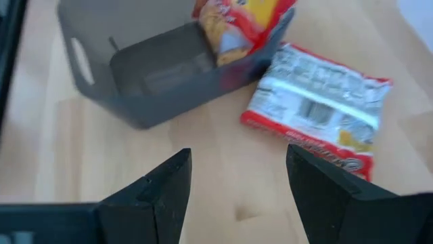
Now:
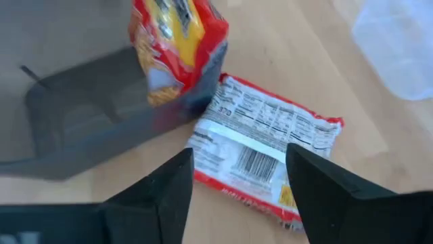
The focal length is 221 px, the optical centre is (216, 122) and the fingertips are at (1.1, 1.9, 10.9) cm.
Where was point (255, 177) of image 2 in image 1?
[315, 122]
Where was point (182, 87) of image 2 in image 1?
[250, 48]
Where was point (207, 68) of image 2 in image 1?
[276, 29]
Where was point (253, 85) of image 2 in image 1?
[307, 51]
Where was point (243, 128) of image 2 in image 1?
[301, 84]
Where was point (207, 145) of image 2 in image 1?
[271, 97]
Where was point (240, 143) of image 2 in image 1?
[300, 95]
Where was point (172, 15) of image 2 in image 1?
out of view
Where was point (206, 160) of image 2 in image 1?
[271, 110]
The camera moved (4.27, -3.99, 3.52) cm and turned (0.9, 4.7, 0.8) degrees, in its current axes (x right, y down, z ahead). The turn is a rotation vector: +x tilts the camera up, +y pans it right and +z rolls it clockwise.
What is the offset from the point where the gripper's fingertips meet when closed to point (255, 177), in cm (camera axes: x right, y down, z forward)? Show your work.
Same point in image 1: (315, 122)
Lens distortion: small
Corrected for the turn = (315, 122) rotated by (-0.9, -4.7, -0.8) degrees = (294, 124)
Parallax in y = 124 - 177 = -53 px
Pixels from centre = 124 - 122 = 2 px
Depth = (focal length * move down - pixels from centre * move ahead) / parallax = (221 * (-3.99) - 2 * 3.52) / (-53) = (-881.79 - 7.04) / (-53) = -888.83 / (-53) = 16.8 cm
Right of the camera = (x - centre x) * depth / focal length = (255 - 216) * 16.8 / 221 = 3.0 cm
Down from the camera = (y - centre y) * depth / focal length = (177 - 122) * 16.8 / 221 = 4.2 cm
Offset = (right, down, depth) - fingertips = (3.0, 4.2, 16.8) - (1.1, 1.9, 10.9) = (1.9, 2.3, 5.9) cm
Would the fingertips close on that exact spot? no
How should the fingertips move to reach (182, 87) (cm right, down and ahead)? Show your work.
Same point in image 1: (250, 48)
Lens distortion: small
Corrected for the turn = (250, 48) rotated by (-0.9, -4.7, -0.8) degrees = (231, 52)
Parallax in x = 231 - 182 = 49 px
Pixels from centre = 231 - 216 = 15 px
Depth = (focal length * move right - pixels from centre * move ahead) / parallax = (221 * 4.27 - 15 * 3.52) / 49 = (943.67 - 52.8) / 49 = 890.87 / 49 = 18.2 cm
Right of the camera = (x - centre x) * depth / focal length = (182 - 216) * 18.2 / 221 = -2.8 cm
Down from the camera = (y - centre y) * depth / focal length = (87 - 122) * 18.2 / 221 = -2.9 cm
Offset = (right, down, depth) - fingertips = (-2.8, -2.9, 18.2) - (1.1, 1.9, 10.9) = (-3.9, -4.8, 7.3) cm
Would the fingertips close on that exact spot? no
